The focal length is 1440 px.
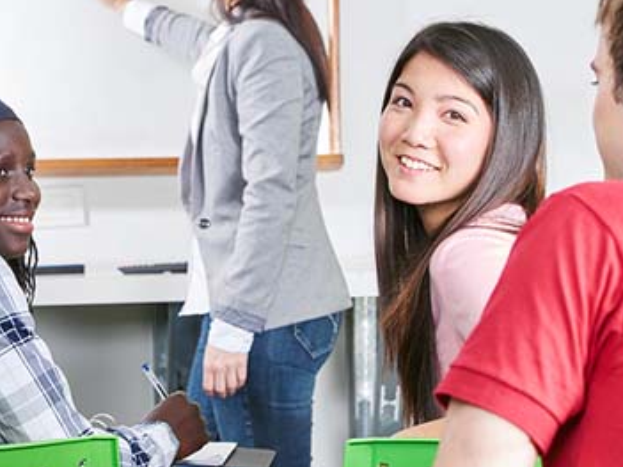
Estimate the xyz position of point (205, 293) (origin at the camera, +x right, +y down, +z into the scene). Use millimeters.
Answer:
(-226, 128, 3043)

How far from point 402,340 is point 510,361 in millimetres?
1003

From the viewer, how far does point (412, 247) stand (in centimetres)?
221

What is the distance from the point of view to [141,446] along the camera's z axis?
199cm

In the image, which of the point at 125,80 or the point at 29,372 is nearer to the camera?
the point at 29,372

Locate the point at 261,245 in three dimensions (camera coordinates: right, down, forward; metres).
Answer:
(-0.10, 0.02, 2.84)

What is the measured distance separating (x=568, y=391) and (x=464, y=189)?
102 cm

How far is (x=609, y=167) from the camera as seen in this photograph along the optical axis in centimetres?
133

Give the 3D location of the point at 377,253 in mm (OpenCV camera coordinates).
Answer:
(102, 30, 2235)

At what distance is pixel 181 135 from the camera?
12.7 feet

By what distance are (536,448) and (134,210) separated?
112 inches

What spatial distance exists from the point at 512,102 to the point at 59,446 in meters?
0.86

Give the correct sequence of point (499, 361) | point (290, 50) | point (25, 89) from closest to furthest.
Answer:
point (499, 361), point (290, 50), point (25, 89)

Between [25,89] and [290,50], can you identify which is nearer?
[290,50]

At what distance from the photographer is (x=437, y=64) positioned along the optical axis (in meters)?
2.12

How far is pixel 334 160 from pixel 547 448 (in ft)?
9.27

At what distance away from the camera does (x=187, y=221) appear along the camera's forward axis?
12.7 feet

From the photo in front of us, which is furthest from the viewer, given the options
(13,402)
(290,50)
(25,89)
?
(25,89)

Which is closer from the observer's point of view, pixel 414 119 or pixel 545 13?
pixel 414 119

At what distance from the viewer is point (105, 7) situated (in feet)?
12.7

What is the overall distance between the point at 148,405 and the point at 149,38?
1010mm

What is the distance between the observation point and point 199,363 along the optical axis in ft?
9.68

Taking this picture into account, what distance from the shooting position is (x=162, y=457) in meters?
2.01
